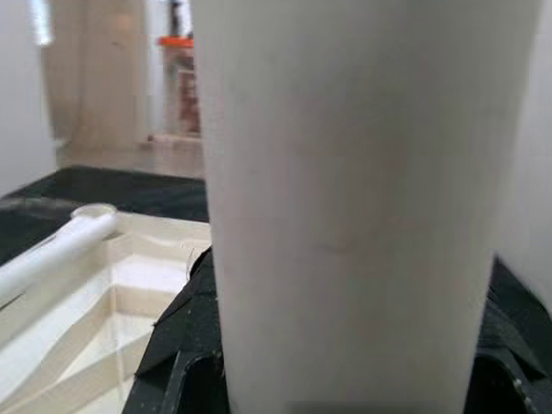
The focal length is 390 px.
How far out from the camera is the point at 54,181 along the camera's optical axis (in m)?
0.77

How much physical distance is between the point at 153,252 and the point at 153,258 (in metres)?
0.01

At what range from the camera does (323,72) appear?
42mm

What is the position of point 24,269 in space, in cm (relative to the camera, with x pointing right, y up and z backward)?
(-25.4, -6.3, -40.2)

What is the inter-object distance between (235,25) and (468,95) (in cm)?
2.8

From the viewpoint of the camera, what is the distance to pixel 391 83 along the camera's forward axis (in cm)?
4.2

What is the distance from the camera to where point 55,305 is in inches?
15.75

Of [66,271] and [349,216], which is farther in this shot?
[66,271]

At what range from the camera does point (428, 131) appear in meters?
0.04

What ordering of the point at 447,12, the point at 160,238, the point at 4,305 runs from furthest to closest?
the point at 160,238 → the point at 4,305 → the point at 447,12

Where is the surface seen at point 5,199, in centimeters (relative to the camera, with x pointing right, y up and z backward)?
(-45.0, 1.2, -65.9)

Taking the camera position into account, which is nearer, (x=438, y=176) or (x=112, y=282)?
(x=438, y=176)

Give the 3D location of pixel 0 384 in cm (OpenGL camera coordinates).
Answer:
(-21.3, -13.7, -31.2)

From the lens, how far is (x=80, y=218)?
0.52 meters

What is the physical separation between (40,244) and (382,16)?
48.2cm

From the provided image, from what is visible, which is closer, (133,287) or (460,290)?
(460,290)

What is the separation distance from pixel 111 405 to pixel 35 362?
0.09 metres

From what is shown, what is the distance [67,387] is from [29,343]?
78 mm

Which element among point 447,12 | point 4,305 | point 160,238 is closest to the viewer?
point 447,12

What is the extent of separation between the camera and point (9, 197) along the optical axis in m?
0.67

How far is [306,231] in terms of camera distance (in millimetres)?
49

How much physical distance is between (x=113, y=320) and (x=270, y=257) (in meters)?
0.39

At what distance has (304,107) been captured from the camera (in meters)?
0.04
